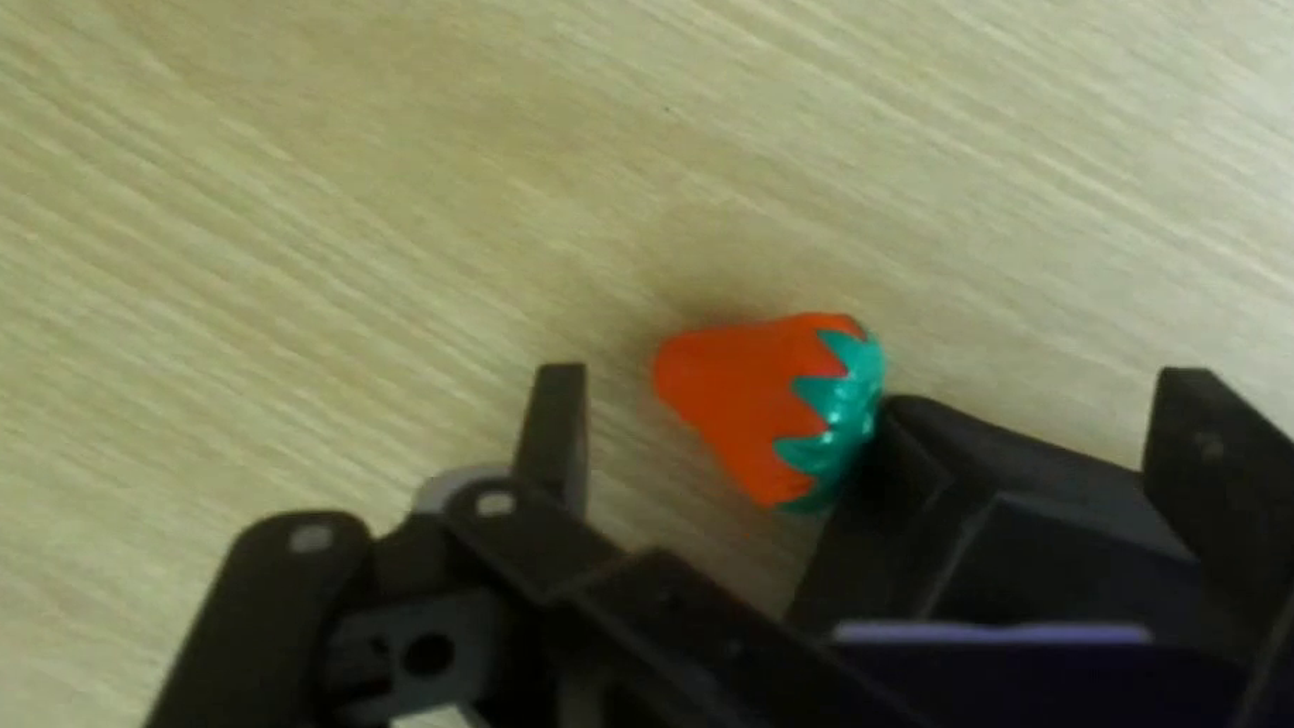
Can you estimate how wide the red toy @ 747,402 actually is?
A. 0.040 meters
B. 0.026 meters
A.

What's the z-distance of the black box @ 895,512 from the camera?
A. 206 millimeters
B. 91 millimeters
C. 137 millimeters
A.

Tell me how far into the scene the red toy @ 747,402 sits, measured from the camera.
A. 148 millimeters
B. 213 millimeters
B.

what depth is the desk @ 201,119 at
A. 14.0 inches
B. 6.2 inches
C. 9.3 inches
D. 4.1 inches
C.

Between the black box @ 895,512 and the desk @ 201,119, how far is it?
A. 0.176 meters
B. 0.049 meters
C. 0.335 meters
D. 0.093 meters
A.

